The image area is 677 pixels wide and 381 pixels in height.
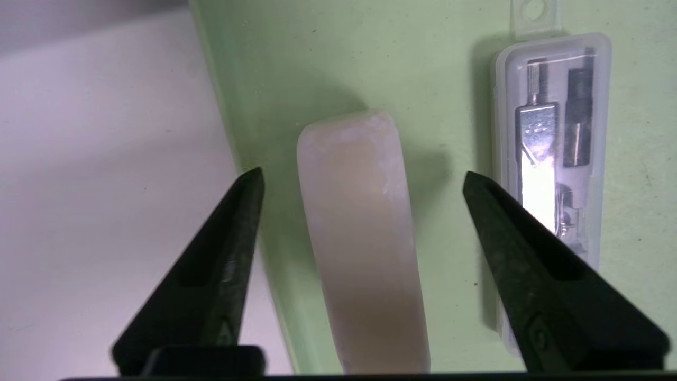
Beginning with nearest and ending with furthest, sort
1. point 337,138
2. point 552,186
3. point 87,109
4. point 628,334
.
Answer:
point 628,334 → point 337,138 → point 552,186 → point 87,109

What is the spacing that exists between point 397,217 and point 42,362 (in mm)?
217

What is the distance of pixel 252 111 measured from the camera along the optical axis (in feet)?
0.46

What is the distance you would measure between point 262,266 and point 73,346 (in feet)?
0.39

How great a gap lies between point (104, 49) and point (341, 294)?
0.14 metres

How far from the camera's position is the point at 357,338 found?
10.4 centimetres

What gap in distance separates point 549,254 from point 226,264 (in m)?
0.08

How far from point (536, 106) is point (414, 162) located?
0.05 metres

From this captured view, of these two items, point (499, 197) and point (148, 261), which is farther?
point (148, 261)

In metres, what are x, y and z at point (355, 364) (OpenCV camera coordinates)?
(0.005, 0.054, 0.107)

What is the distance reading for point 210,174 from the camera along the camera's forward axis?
5.89 inches

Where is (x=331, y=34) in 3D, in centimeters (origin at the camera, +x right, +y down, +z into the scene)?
(-0.3, -6.0, 13.0)

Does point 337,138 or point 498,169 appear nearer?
point 337,138

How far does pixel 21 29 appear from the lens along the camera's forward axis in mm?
141

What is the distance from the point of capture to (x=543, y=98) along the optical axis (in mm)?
121

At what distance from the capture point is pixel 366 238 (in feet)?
0.31

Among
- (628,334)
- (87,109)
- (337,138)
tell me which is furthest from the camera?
(87,109)

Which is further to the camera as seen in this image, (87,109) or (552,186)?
(87,109)

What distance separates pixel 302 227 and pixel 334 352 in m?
0.07

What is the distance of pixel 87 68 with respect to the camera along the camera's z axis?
0.468 feet

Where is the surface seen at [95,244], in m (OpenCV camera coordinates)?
(-0.118, 0.025, 0.163)

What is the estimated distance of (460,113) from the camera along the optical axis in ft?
0.44

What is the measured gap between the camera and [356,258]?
0.10 m
